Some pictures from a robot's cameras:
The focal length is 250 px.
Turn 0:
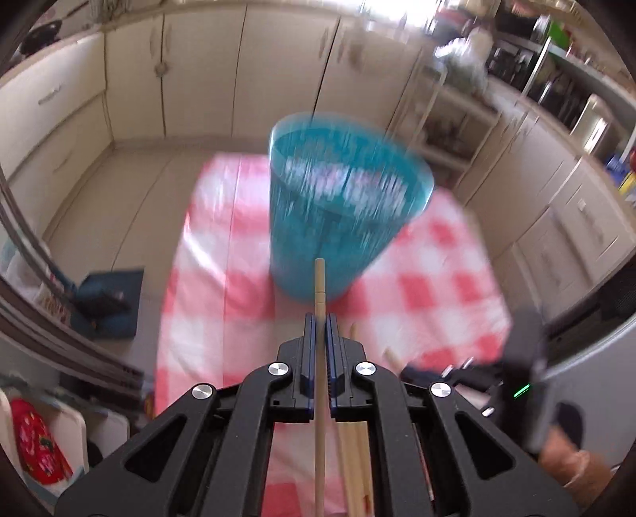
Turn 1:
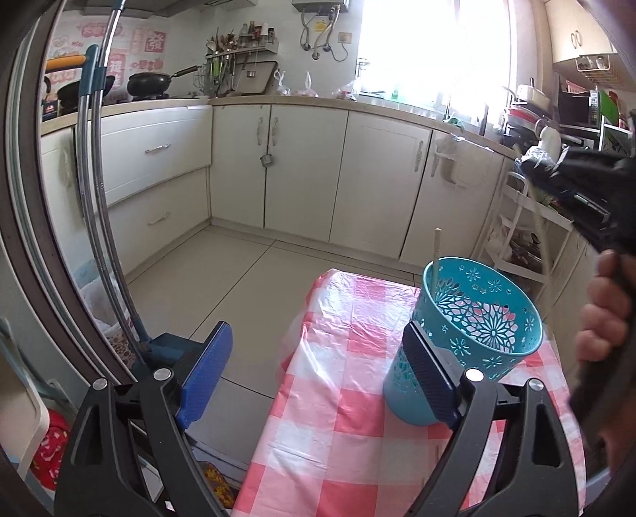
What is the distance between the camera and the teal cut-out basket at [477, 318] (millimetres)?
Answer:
225
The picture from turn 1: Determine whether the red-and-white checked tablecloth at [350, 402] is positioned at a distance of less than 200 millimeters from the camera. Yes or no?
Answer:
no
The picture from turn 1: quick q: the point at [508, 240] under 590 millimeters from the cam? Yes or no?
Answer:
no
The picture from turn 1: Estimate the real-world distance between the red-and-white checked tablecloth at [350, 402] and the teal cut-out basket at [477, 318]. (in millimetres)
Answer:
171
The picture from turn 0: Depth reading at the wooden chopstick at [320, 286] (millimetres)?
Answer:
144
